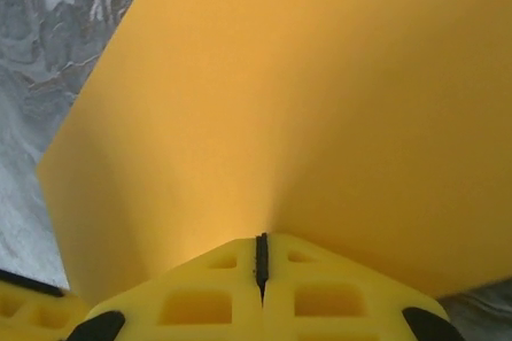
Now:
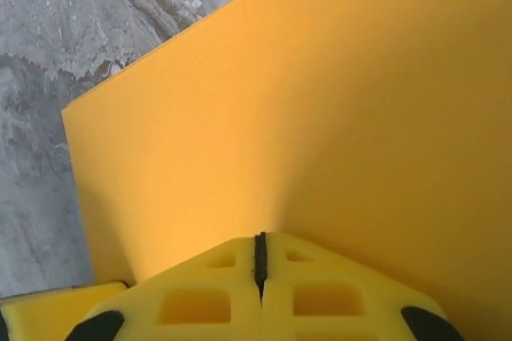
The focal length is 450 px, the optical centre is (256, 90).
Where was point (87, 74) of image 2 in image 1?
out of view
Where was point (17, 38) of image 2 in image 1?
out of view
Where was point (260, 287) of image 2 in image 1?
on the gripper
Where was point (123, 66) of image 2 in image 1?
out of view
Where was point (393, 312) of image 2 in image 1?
on the gripper
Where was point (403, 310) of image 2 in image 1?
on the gripper
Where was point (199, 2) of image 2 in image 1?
out of view
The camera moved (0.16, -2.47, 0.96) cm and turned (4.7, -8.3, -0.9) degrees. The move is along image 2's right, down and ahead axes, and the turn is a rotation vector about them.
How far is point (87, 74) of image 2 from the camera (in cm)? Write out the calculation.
Match in image 1: out of view, so can't triangulate
Estimated depth: about 17.6 cm
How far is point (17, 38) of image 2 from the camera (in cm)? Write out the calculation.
Match in image 1: out of view, so can't triangulate
Estimated depth: about 25.7 cm
